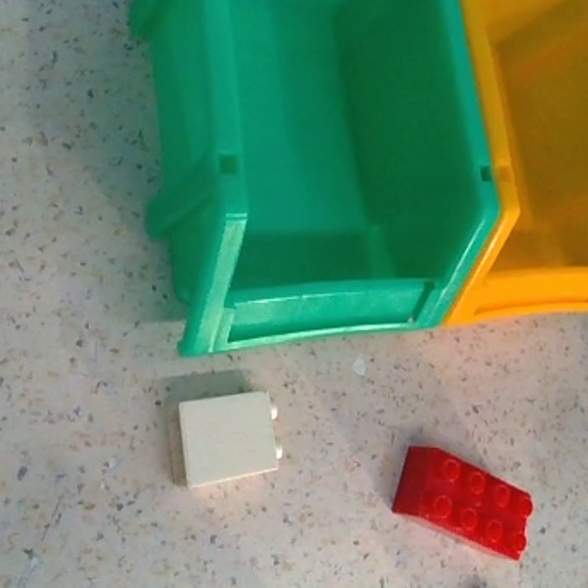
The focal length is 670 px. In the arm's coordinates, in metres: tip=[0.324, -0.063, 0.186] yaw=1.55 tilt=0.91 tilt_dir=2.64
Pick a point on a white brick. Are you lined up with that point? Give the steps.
White brick: pixel (226, 438)
Going straight down, the gripper lands at: (61, 468)
Gap right in the picture ≈ 0.058 m
Gap up in the picture ≈ 0.012 m
Picture right, in the arm's axes = (cos(yaw), sin(yaw)) = (cos(1.55), sin(1.55)) = (0.021, 1.000)
Picture up, in the arm's axes = (-sin(yaw), cos(yaw)) = (-1.000, 0.021)
Move = gap right * picture right + gap up * picture up = 0.058 * (0.021, 1.000) + 0.012 * (-1.000, 0.021) = (-0.011, 0.058) m
Goal = tip + move = (0.324, -0.063) + (-0.011, 0.058) = (0.313, -0.005) m
Distance to move = sqrt((-0.011)^2 + 0.058^2) = 0.059 m
Lined up (within 0.02 m)? 0.059 >= 0.02, so no
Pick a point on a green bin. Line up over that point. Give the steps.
Green bin: pixel (317, 134)
Going straight down, the gripper lands at: (61, 468)
Gap right in the picture ≈ 0.102 m
Gap up in the picture ≈ 0.156 m
Picture right, in the arm's axes = (cos(yaw), sin(yaw)) = (cos(1.55), sin(1.55)) = (0.021, 1.000)
Picture up, in the arm's axes = (-sin(yaw), cos(yaw)) = (-1.000, 0.021)
Move = gap right * picture right + gap up * picture up = 0.102 * (0.021, 1.000) + 0.156 * (-1.000, 0.021) = (-0.154, 0.105) m
Goal = tip + move = (0.324, -0.063) + (-0.154, 0.105) = (0.170, 0.042) m
Distance to move = sqrt((-0.154)^2 + 0.105^2) = 0.186 m
Lined up to begin with (within 0.02 m)? 0.186 >= 0.02, so no
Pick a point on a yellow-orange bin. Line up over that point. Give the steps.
Yellow-orange bin: pixel (556, 134)
Going straight down, the gripper lands at: (61, 468)
Gap right in the picture ≈ 0.241 m
Gap up in the picture ≈ 0.180 m
Picture right, in the arm's axes = (cos(yaw), sin(yaw)) = (cos(1.55), sin(1.55)) = (0.021, 1.000)
Picture up, in the arm's axes = (-sin(yaw), cos(yaw)) = (-1.000, 0.021)
Move = gap right * picture right + gap up * picture up = 0.241 * (0.021, 1.000) + 0.180 * (-1.000, 0.021) = (-0.175, 0.245) m
Goal = tip + move = (0.324, -0.063) + (-0.175, 0.245) = (0.149, 0.182) m
Distance to move = sqrt((-0.175)^2 + 0.245^2) = 0.301 m
Lined up to begin with (within 0.02 m)? 0.301 >= 0.02, so no
